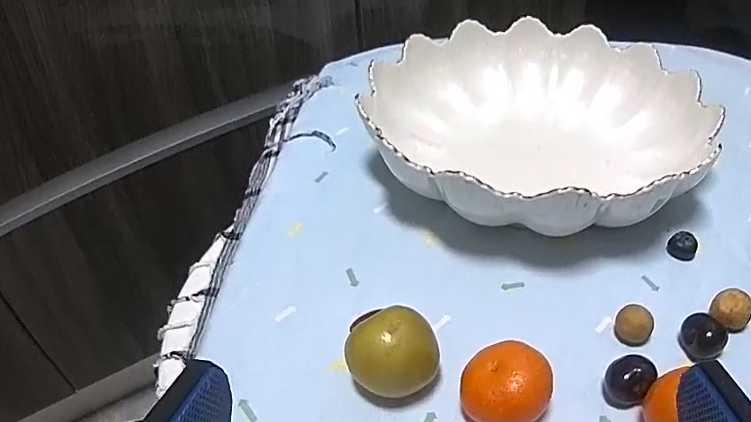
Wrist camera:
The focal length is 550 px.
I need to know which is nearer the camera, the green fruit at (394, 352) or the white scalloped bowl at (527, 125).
green fruit

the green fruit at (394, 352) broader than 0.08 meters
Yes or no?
No

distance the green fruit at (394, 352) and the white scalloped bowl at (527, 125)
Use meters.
0.288

